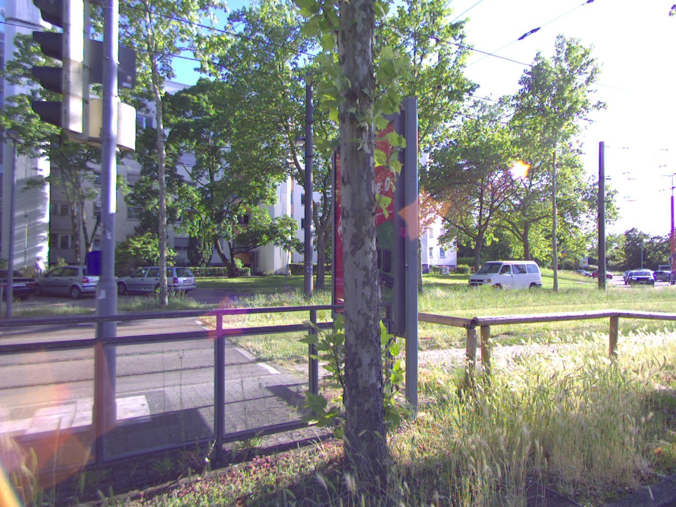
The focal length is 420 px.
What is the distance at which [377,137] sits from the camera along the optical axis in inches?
92.9

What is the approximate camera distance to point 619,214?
34743 millimetres

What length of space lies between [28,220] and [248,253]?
19515 millimetres

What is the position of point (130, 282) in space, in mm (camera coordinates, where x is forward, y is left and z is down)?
(21157, 10225, 1364)

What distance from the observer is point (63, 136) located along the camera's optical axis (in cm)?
344

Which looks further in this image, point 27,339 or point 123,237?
point 123,237

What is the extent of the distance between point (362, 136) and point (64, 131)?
2.57 m

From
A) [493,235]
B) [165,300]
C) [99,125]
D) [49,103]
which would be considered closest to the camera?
[49,103]

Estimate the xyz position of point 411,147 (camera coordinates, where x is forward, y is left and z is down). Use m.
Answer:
(3.67, -0.64, -0.88)

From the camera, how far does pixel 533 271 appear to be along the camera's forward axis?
25374mm

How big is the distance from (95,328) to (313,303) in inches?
318

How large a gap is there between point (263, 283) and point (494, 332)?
2171 cm

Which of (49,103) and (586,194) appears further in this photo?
(586,194)

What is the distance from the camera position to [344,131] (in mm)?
2340

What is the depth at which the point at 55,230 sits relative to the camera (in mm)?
37453

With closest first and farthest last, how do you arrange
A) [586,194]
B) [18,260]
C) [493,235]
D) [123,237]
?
[18,260] → [586,194] → [123,237] → [493,235]

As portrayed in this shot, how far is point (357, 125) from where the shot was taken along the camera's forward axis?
7.63 feet

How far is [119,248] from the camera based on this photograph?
3493 centimetres

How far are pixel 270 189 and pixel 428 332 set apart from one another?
23816 mm

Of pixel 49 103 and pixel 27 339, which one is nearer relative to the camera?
pixel 49 103

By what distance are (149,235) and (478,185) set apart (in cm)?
2852

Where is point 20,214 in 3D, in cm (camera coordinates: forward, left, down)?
(3208, 2362, -277)

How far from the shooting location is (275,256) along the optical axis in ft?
143
